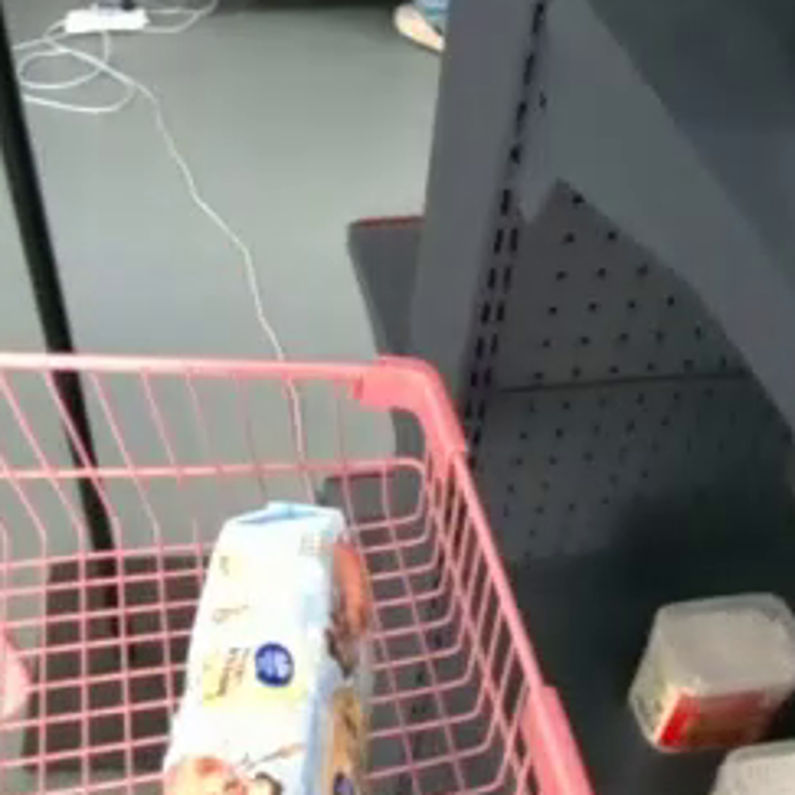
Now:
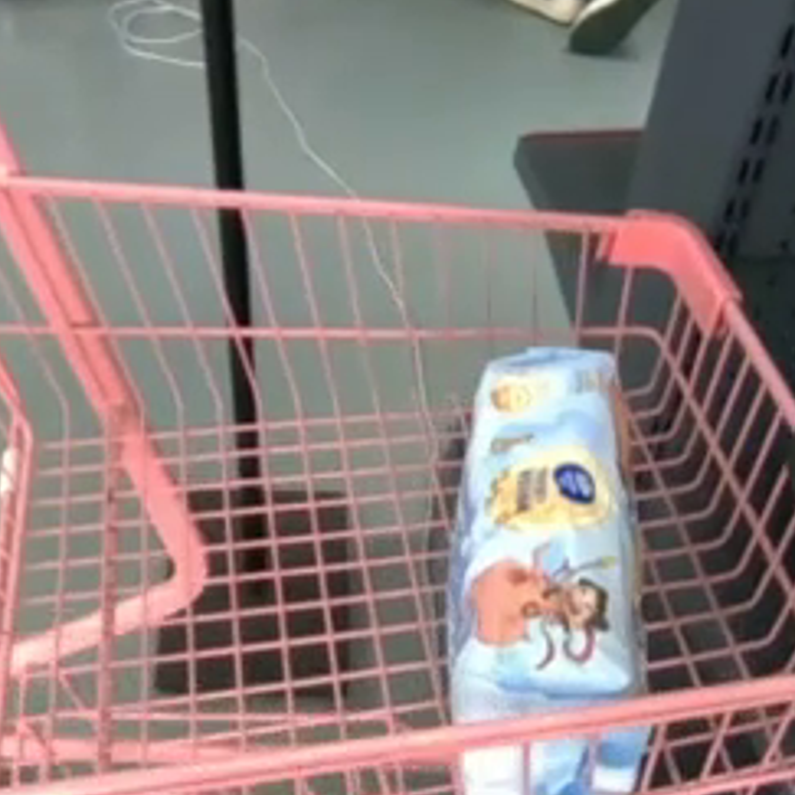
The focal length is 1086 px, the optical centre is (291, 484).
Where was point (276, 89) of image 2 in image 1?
[166, 136]
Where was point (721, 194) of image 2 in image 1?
[469, 334]
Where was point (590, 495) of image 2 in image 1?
[287, 676]
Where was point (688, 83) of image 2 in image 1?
[441, 222]
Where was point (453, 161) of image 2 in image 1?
[332, 213]
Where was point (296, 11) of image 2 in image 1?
[190, 53]
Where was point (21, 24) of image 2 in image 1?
out of view
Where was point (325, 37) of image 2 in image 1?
[217, 80]
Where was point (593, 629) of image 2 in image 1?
out of view
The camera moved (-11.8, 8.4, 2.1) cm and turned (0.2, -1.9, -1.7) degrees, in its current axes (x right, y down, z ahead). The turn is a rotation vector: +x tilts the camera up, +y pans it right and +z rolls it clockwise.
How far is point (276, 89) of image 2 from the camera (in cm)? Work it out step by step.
Match in image 1: (166, 136)
Lens distortion: small
With the camera's turn undone = (166, 136) rotated by (-0.2, 1.9, 1.7) degrees = (213, 138)
Shift in x = 213 - 276 = -63 px
Pixels from centre = 213 - 291 = -78 px
Depth = (focal length · move right - pixels from centre · move ahead) / shift = (1086 · (-11.8) - (-78) · 2.1) / (-63) = (-12814.8 - (-163.8)) / (-63) = -12651 / (-63) = 200.8 cm
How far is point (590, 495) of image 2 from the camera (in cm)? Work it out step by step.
Match in image 1: (287, 676)
Lens distortion: small
With the camera's turn undone = (287, 676) rotated by (-0.2, 1.9, 1.7) degrees = (317, 680)
Shift in x = 317 - 590 = -273 px
Pixels from centre = 317 - 291 = 26 px
Depth = (focal length · move right - pixels from centre · move ahead) / shift = (1086 · (-11.8) - 26 · 2.1) / (-273) = (-12814.8 - 54.6) / (-273) = -12869.4 / (-273) = 47.1 cm
